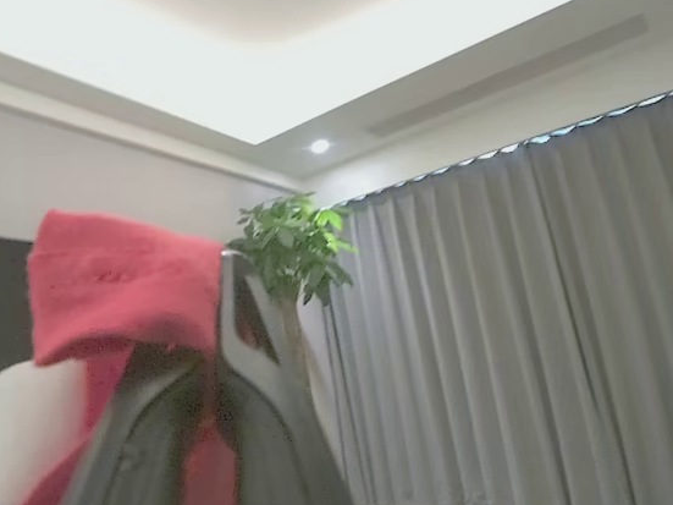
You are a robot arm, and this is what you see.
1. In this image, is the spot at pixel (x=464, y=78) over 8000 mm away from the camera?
no
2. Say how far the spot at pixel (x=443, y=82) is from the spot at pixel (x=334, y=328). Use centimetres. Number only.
176.9
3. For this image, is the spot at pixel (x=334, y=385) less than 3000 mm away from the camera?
no
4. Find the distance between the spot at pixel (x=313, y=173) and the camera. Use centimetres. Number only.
445.0
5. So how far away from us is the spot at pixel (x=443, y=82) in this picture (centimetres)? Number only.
343.3
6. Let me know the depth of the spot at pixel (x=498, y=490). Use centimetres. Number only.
361.6
